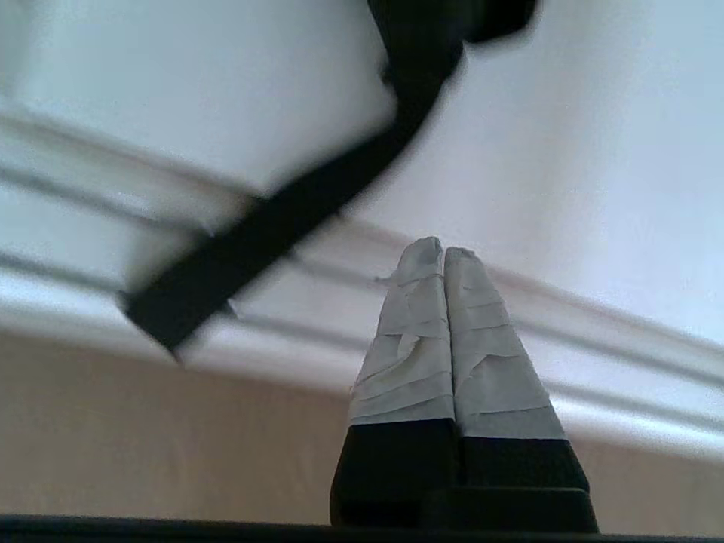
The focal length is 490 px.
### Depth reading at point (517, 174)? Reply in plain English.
The distance between the lens and point (517, 174) is 32.8 cm.

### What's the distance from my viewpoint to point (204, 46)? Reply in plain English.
The distance from the camera to point (204, 46) comes out to 25.6 cm.

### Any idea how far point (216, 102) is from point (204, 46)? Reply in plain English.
Point (216, 102) and point (204, 46) sit about 2.8 cm from each other.

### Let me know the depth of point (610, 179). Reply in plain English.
The z-distance from the camera to point (610, 179) is 35.5 cm.

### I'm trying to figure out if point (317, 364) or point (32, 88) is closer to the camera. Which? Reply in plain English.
From the camera's viewpoint, the closer of point (317, 364) and point (32, 88) is point (32, 88).

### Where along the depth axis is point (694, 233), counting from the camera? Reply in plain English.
The distance from the camera to point (694, 233) comes out to 39.2 cm.

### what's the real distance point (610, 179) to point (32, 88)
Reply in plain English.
From point (610, 179) to point (32, 88) it is 35.9 cm.

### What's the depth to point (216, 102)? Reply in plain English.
Along the camera's viewing axis, point (216, 102) is 26.1 cm out.

